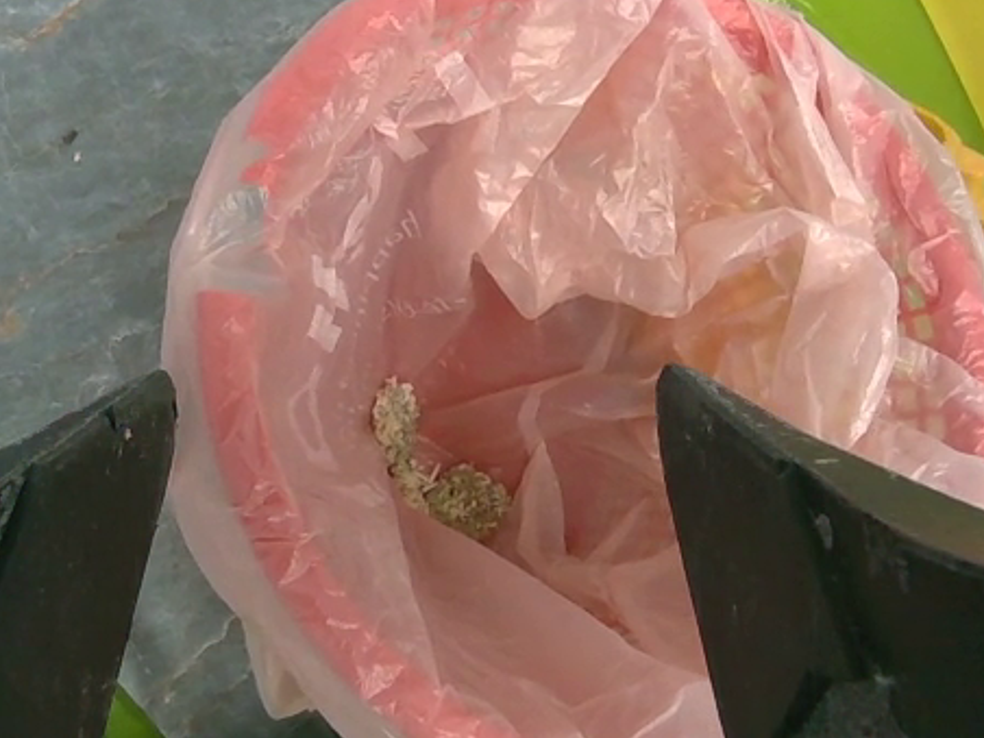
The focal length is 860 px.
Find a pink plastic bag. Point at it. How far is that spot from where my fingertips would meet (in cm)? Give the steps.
Where the fingertips would meet: at (411, 394), depth ≈ 14.9 cm
Pink plastic bag: at (262, 412), depth ≈ 19.9 cm
Ahead = object depth - fingertip depth = 19.9 - 14.9 = 5.0 cm
Right of the fingertips ≈ -3.6 cm
Down from the fingertips ≈ 1.1 cm
Total distance = √(ahead² + right² + down²) = √(5.0² + (-3.6)² + 1.1²) = 6.3 cm
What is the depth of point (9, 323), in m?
0.393
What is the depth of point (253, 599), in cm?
19.3
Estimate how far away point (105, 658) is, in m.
0.118
